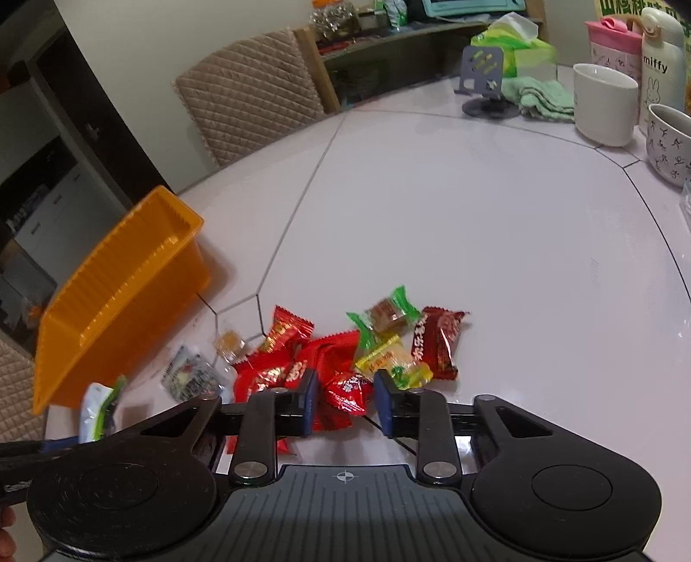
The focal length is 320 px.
1. Tell me how far into the scene the small red candy near (x=348, y=389) sits, measured from the camera. Reply in plain English.
16.3 cm or so.
2. Which one is farther, camera-wise: the green cloth near (x=544, y=102) or the tray near (x=130, y=260)? Reply in plain English.
That's the tray.
3. Q: distance between the quilted chair near (x=251, y=108) and the tray near (x=130, y=260)? Reply in plain English.
They're about 79.0 cm apart.
4. How far off is the green cloth near (x=544, y=102) from the phone stand near (x=484, y=78)? Reply in plain English.
Straight line: 8.5 cm.
